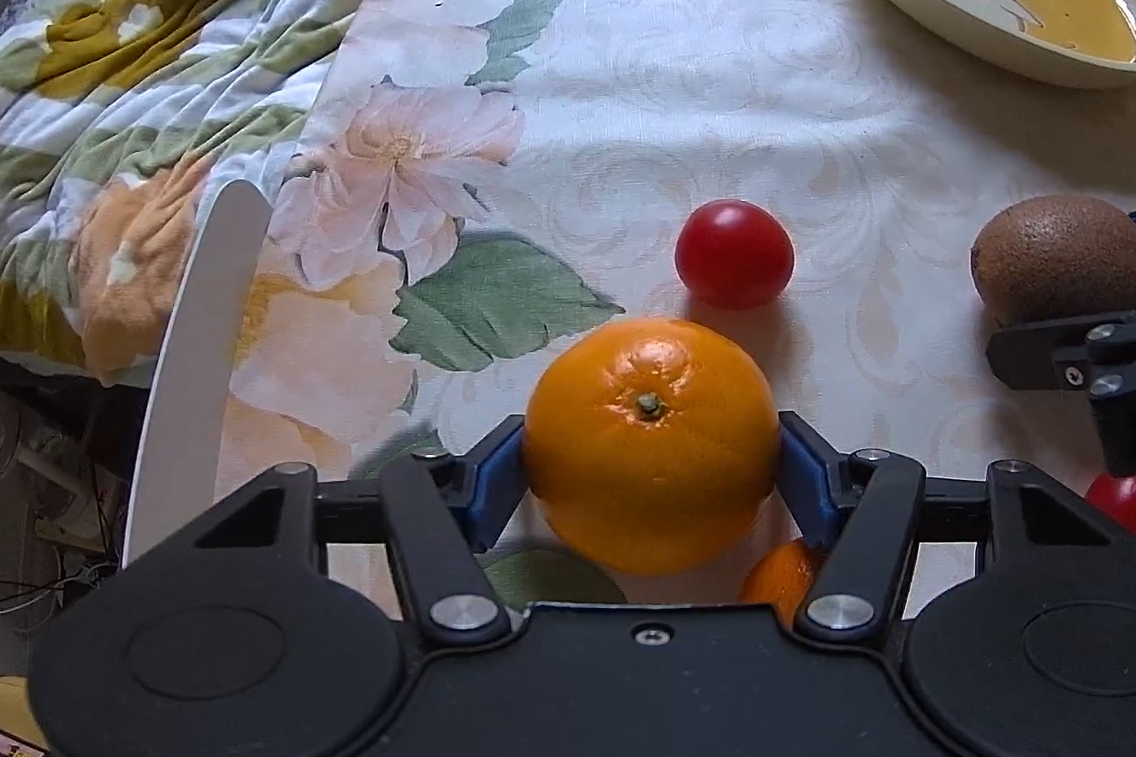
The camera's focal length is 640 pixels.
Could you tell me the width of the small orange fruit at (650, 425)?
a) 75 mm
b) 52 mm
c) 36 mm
b
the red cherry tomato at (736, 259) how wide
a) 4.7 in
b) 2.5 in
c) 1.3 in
c
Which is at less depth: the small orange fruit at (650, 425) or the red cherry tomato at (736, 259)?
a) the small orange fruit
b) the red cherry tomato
a
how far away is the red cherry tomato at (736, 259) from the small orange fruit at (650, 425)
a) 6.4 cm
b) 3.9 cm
a
